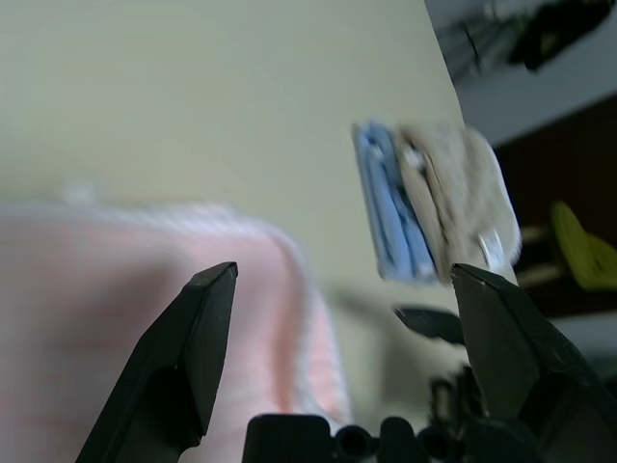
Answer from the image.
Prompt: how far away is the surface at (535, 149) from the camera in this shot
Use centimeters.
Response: 208.7 cm, roughly.

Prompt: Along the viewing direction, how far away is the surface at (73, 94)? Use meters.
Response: The surface at (73, 94) sits about 0.217 m away.

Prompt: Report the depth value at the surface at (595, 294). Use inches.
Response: It's roughly 68.6 in from the lens.

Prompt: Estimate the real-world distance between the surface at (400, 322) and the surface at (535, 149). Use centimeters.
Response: Just about 215.9 cm.

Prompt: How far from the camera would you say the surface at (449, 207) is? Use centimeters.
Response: Approximately 35.3 cm.

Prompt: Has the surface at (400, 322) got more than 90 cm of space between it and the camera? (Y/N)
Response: N.

